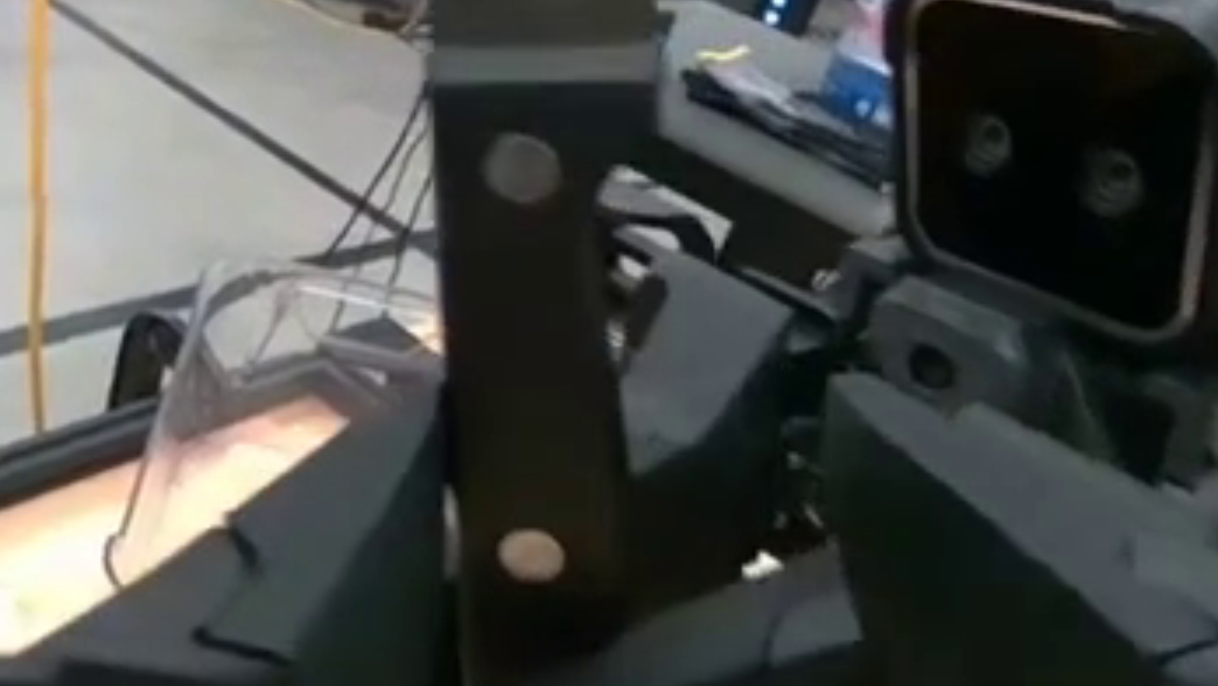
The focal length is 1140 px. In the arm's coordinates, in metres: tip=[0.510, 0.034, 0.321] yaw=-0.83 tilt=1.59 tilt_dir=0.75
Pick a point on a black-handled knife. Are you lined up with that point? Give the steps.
Black-handled knife: at (537, 281)
Where the gripper would land, going straight down: (615, 453)
Error right in the image: about -0.014 m
Error up in the image: about -0.010 m (measured parallel to the ground, though from here the point appears above the landing spot)
Image right, in the arm's axes = (cos(yaw), sin(yaw)) = (cos(-0.83), sin(-0.83)) = (0.675, -0.738)
Image up, in the arm's axes = (-sin(yaw), cos(yaw)) = (0.738, 0.675)
Move = error right * image right + error up * image up = -0.014 * (0.675, -0.738) + (-0.010) * (0.738, 0.675) = (-0.017, 0.004) m
Goal = tip + move = (0.510, 0.034) + (-0.017, 0.004) = (0.493, 0.038) m
Distance to move = sqrt((-0.017)^2 + 0.004^2) = 0.017 m
Lined up (within 0.02 m)? 0.017 < 0.02, so yes
